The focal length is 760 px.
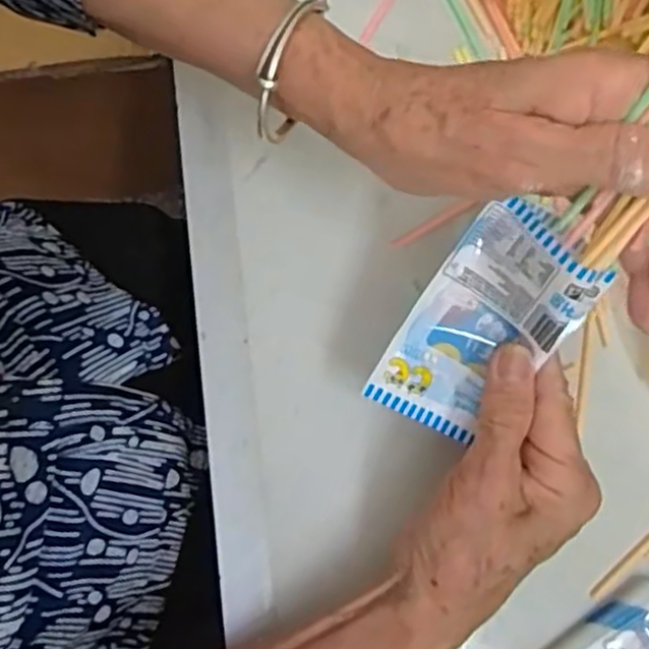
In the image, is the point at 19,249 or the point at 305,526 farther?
the point at 19,249

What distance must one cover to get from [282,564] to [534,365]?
0.526ft

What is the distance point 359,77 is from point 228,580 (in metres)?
0.235

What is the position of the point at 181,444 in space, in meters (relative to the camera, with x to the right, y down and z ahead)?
(-0.088, 0.073, 0.463)

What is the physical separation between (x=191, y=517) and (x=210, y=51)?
0.280m

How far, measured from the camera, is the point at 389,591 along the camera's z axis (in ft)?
1.053

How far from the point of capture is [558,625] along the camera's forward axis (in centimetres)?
36.6

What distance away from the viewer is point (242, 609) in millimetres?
358

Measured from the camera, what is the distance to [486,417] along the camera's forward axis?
0.306 m

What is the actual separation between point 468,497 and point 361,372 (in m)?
0.108

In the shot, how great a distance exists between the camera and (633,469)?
0.391m

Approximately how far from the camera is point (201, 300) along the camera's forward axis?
0.389 metres

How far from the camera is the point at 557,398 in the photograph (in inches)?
12.01

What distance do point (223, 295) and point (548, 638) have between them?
231 millimetres

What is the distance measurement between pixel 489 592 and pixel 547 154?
0.165 meters

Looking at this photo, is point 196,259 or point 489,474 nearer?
point 489,474

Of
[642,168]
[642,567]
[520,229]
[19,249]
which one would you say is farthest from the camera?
[19,249]

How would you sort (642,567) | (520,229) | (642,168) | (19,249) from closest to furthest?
(642,168), (520,229), (642,567), (19,249)

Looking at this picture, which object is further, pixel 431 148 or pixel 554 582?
pixel 554 582

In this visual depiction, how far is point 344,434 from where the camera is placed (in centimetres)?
38.8

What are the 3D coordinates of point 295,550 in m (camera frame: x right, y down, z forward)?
(-0.014, 0.113, 0.376)

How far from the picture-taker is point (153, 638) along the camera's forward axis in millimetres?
442

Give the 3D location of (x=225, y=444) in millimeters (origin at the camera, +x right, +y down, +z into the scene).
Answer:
(-49, 59, 376)
